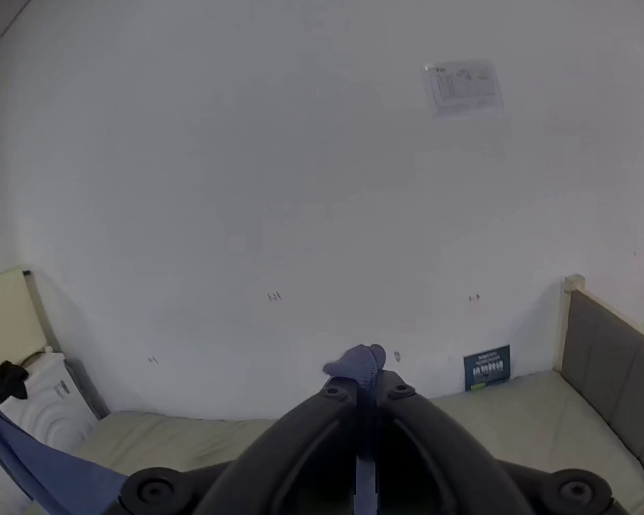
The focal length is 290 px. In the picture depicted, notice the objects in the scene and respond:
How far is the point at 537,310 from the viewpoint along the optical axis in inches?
31.28

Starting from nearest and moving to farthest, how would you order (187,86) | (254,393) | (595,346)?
(595,346)
(187,86)
(254,393)

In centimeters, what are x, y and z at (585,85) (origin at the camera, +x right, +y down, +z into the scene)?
(83.6, -57.3, 56.9)

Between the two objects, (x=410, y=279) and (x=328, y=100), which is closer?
(x=328, y=100)

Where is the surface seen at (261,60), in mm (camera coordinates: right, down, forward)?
(-197, -573, 727)

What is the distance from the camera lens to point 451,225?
2.537ft

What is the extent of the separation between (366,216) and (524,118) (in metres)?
0.568

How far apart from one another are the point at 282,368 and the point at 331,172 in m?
0.667

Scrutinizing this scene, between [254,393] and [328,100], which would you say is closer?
[328,100]

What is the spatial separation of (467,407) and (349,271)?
1.961ft

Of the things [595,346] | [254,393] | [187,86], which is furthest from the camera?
[254,393]

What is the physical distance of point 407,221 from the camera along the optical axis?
31.11 inches

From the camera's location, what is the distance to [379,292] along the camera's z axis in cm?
85.6

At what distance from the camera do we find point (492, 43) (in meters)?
0.606

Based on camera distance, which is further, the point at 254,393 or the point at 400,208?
the point at 254,393

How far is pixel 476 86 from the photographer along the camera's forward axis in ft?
2.155

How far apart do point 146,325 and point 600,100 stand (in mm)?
1860

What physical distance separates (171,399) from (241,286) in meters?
0.716

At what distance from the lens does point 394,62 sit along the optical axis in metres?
0.678

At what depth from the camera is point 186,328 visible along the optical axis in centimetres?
99.5

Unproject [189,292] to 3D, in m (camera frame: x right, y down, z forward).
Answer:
(-0.461, 0.120, 0.953)

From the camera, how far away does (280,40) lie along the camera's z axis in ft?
2.310

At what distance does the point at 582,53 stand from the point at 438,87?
589 millimetres
